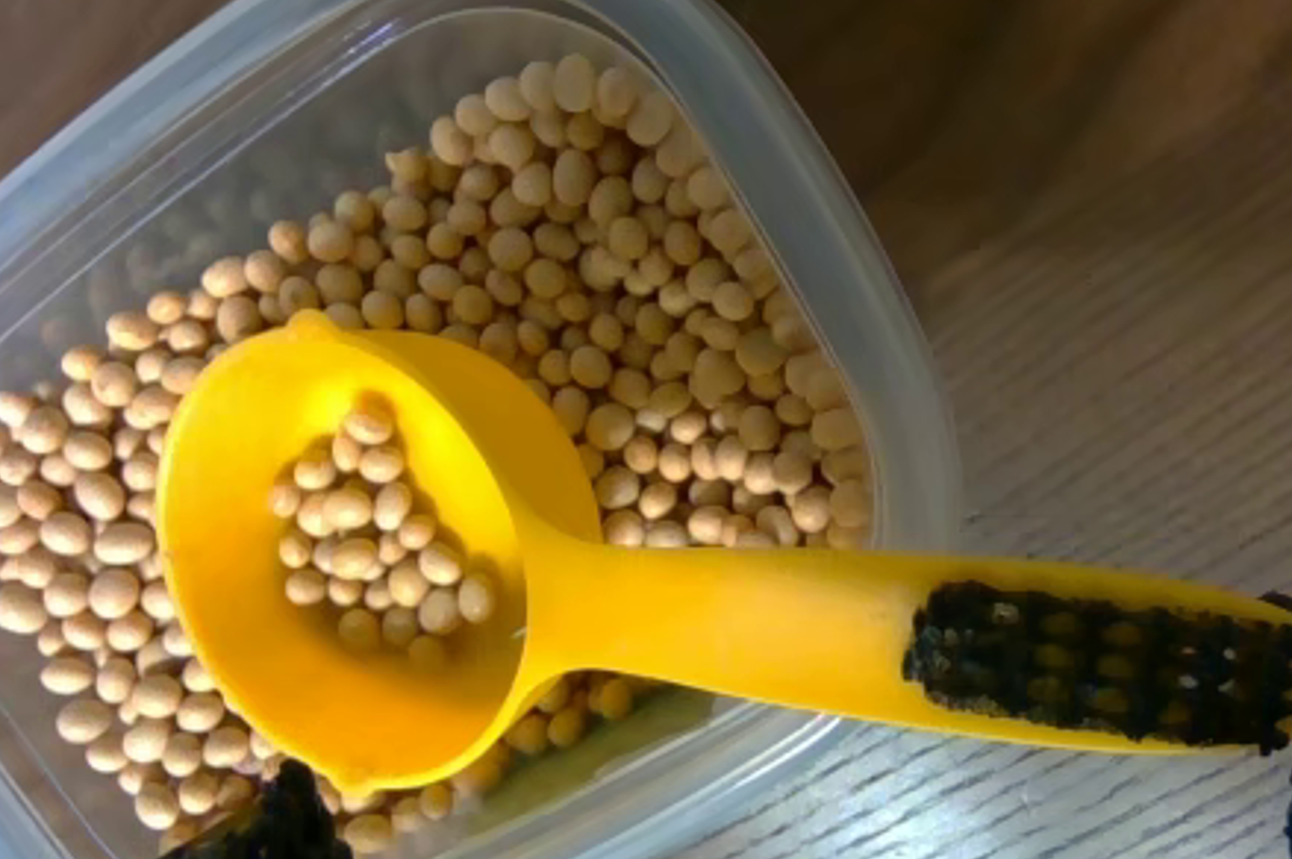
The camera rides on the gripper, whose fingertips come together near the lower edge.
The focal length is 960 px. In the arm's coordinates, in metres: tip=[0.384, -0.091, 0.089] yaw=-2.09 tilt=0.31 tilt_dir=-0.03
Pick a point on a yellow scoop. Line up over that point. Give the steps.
Yellow scoop: pixel (763, 625)
Going straight down, the gripper lands at: (817, 725)
Offset right in the picture: about -0.006 m
Offset up in the picture: about 0.015 m
Picture right, in the arm's axes = (cos(yaw), sin(yaw)) = (cos(-2.09), sin(-2.09)) = (-0.496, -0.868)
Picture up, in the arm's axes = (-sin(yaw), cos(yaw)) = (0.868, -0.496)
Move = offset right * picture right + offset up * picture up = -0.006 * (-0.496, -0.868) + 0.015 * (0.868, -0.496) = (0.016, -0.002) m
Target = tip + move = (0.384, -0.091) + (0.016, -0.002) = (0.400, -0.093) m
Distance to move = sqrt(0.016^2 + (-0.002)^2) = 0.016 m
Lined up before moving (within 0.02 m)? 0.016 < 0.02, so yes
